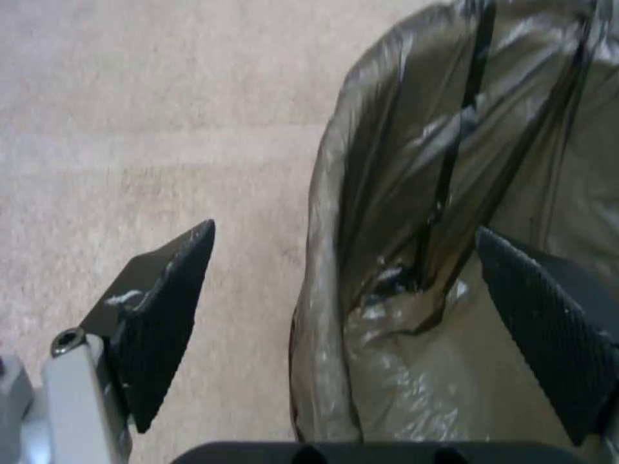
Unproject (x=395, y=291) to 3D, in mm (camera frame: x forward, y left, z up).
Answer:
(331, -91, -44)

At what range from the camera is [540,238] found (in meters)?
0.223

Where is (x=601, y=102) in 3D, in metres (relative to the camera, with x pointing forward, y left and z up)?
(0.170, -0.158, 0.055)

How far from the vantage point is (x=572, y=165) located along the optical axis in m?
0.195

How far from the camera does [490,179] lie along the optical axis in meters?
0.215

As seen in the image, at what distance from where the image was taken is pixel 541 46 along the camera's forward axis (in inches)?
6.46

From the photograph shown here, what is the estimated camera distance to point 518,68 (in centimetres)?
17.3

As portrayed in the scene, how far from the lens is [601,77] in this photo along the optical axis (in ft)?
0.537

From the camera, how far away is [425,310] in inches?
12.84

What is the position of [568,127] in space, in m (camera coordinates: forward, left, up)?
(0.184, -0.153, 0.048)

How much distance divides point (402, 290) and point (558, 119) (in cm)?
18.2

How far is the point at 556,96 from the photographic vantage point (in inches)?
6.92

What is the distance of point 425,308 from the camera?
326 mm
